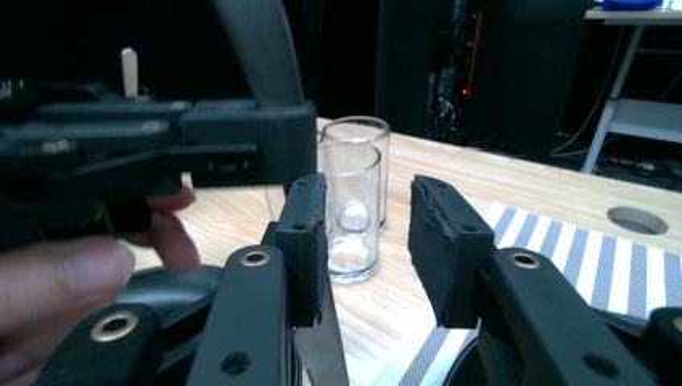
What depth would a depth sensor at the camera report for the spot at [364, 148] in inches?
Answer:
About 11.8 inches from the camera.
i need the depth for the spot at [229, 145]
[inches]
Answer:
4.1 inches, roughly.
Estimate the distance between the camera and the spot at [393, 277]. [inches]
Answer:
I'd estimate 12.1 inches.
